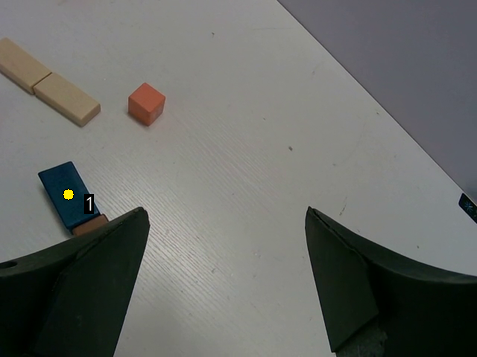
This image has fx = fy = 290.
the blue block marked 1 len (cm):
6
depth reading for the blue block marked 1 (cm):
26
